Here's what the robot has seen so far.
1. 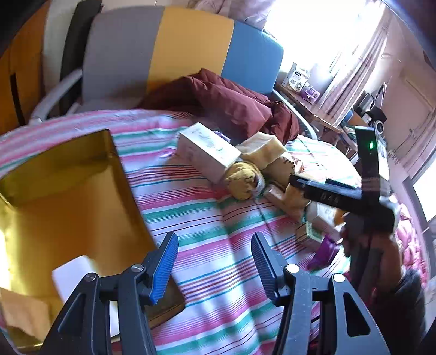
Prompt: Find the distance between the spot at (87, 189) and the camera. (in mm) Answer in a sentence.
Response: The range from the camera to the spot at (87, 189) is 206 mm.

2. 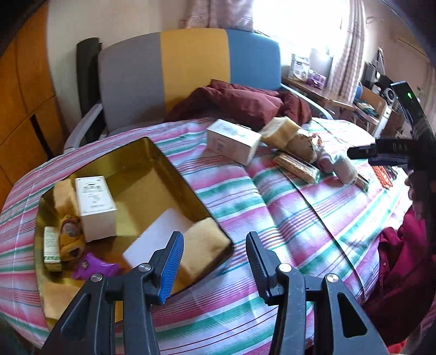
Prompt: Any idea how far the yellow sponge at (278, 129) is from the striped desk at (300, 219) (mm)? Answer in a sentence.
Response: In the real scene, the yellow sponge at (278, 129) and the striped desk at (300, 219) are separated by 184 mm, point to point.

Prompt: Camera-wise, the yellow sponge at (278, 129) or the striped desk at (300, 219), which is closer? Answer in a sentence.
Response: Between the yellow sponge at (278, 129) and the striped desk at (300, 219), the lens is nearest to the striped desk.

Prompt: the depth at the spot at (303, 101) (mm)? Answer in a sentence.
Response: In camera coordinates, the spot at (303, 101) has a depth of 438 mm.

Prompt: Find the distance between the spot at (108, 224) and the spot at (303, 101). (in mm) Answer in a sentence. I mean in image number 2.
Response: Taking depth into account, the spot at (108, 224) and the spot at (303, 101) are 598 mm apart.

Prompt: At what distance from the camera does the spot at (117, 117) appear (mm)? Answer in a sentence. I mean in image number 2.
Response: The spot at (117, 117) has a depth from the camera of 786 mm.

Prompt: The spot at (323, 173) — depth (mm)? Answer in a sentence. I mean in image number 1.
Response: The spot at (323, 173) lies at roughly 480 mm from the camera.

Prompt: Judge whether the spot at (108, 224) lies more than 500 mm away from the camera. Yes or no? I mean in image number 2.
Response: no

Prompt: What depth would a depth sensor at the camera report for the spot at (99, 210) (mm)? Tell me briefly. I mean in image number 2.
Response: The spot at (99, 210) is at a depth of 177 mm.

